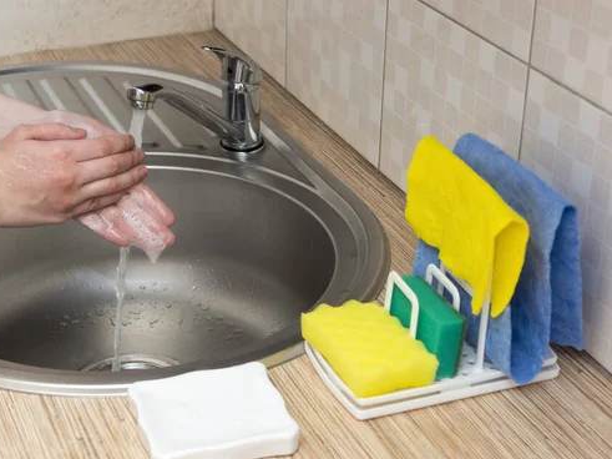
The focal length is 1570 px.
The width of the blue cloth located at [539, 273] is 167 millimetres.
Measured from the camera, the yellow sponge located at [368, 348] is 1198 millimetres away.
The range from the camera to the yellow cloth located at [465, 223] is 1185 millimetres.
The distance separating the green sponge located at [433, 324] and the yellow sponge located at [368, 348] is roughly 53 millimetres.
